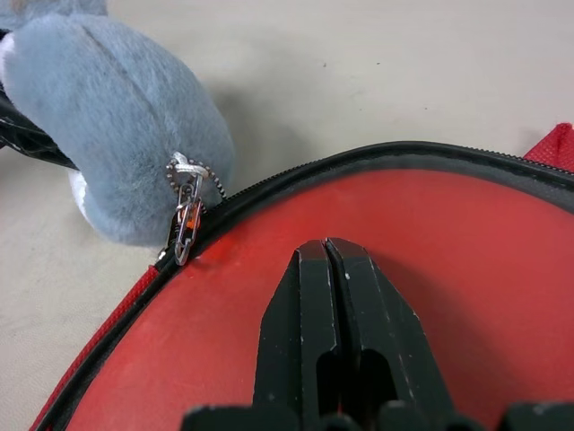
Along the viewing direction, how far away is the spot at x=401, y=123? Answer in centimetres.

16.2 centimeters

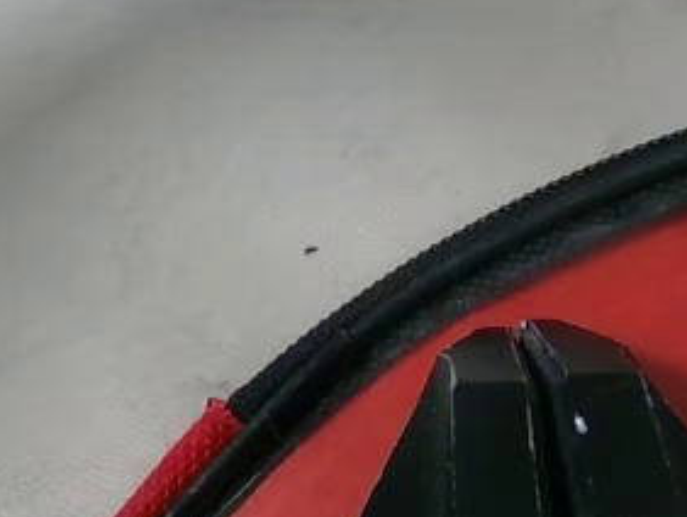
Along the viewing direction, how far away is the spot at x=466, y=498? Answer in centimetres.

7.1 centimeters

